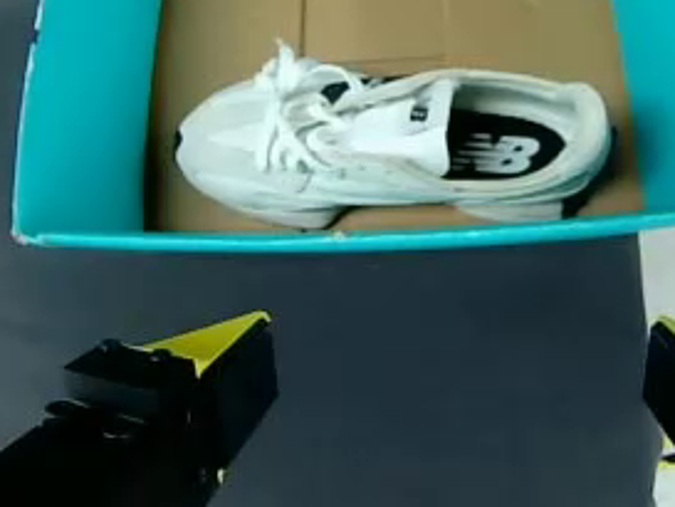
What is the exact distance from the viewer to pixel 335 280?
0.392 m

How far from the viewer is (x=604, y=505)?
0.348 metres

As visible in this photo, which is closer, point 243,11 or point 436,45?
point 436,45

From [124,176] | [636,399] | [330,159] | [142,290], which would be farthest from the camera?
[142,290]

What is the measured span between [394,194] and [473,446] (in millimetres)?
207

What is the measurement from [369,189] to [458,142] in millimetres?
74

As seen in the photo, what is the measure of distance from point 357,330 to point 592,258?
180 mm

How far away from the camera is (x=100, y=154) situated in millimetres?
357

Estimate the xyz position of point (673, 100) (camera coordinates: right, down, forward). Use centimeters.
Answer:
(20.0, -8.7, 25.7)

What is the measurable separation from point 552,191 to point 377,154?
0.341 ft

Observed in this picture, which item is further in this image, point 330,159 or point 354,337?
point 354,337

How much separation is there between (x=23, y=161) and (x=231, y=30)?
214 millimetres

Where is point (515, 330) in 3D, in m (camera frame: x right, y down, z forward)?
(0.125, 0.059, 0.363)

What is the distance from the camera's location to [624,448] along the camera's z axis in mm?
345

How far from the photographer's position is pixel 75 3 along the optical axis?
0.306 metres

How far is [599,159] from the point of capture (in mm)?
262

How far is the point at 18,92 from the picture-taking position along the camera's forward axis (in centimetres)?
47.2

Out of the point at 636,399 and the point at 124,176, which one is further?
the point at 124,176

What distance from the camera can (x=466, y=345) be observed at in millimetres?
371

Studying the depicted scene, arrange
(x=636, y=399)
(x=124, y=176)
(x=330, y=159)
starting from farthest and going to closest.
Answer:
(x=124, y=176) → (x=636, y=399) → (x=330, y=159)

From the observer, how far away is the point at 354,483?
391 millimetres

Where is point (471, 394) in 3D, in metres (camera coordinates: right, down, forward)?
(0.093, 0.107, 0.370)

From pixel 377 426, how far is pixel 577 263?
0.193 m
